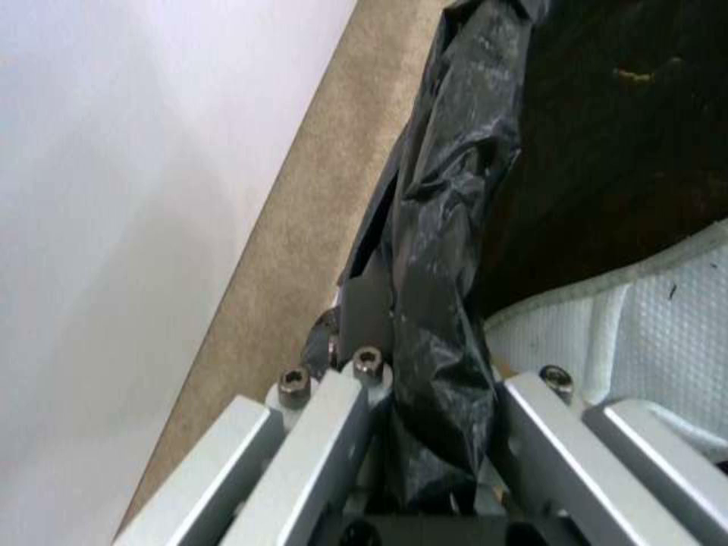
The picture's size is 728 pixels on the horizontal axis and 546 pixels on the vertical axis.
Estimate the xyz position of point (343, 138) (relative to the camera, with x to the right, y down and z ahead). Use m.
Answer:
(-0.038, -0.182, 0.680)

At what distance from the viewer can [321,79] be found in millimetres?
703

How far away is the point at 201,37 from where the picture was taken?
1.081ft

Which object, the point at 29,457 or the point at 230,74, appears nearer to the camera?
the point at 29,457

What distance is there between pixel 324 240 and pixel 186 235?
235 mm

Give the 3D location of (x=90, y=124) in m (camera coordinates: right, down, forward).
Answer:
(-0.181, -0.072, 0.243)

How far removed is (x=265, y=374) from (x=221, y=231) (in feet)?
0.49

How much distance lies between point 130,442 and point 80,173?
24.4cm

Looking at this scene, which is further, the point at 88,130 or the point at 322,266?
the point at 322,266

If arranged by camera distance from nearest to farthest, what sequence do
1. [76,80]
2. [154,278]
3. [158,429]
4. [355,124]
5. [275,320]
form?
[76,80] < [154,278] < [158,429] < [275,320] < [355,124]

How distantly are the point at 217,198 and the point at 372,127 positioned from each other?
14.07 inches

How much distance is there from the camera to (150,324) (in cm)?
36.8

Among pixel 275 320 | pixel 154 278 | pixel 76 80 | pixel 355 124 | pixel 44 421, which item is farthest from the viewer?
pixel 355 124

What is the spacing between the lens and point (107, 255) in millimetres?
286

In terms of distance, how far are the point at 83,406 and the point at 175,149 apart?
180 millimetres

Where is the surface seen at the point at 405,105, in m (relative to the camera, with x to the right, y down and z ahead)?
(0.081, -0.247, 0.740)

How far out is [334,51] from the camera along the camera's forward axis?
761 mm

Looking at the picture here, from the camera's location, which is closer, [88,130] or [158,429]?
[88,130]

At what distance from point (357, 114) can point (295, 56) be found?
189mm

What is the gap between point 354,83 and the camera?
2.467ft

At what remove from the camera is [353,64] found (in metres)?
0.78

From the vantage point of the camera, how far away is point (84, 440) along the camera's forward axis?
31.8 cm

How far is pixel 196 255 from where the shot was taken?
417 mm
